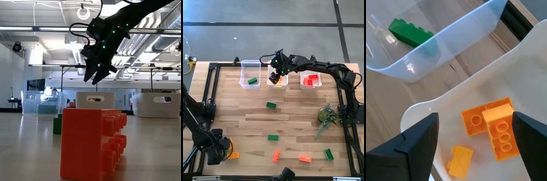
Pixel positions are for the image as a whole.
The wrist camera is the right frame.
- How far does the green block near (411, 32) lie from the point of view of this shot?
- 9.0 inches
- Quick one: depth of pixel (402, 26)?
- 9.1 inches
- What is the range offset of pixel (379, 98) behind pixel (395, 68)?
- 2.8 inches
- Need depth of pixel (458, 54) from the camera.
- 9.9 inches
